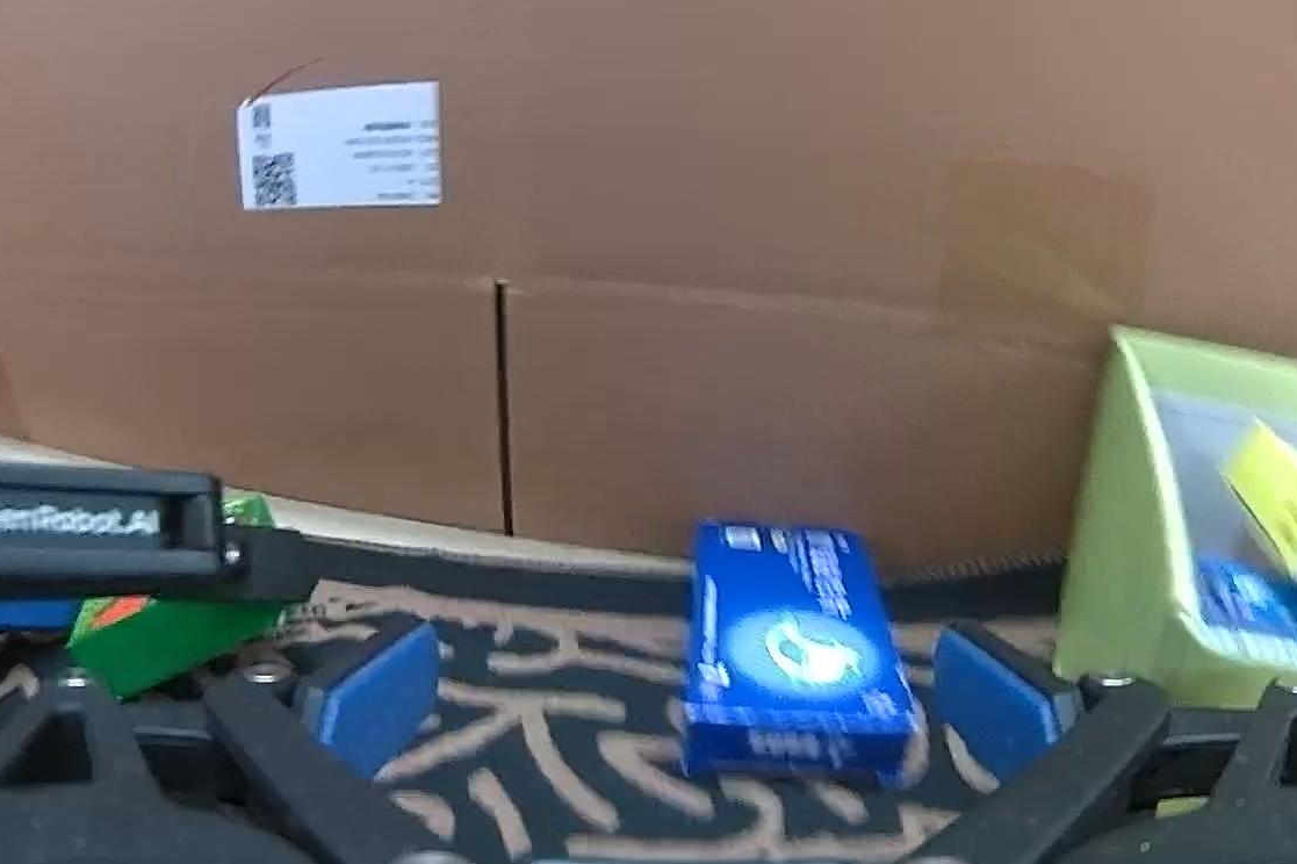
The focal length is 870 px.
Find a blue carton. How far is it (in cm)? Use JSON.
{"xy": [793, 662], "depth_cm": 21.4}
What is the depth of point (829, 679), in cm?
20.9
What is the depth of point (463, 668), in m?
0.24
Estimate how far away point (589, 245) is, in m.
0.24
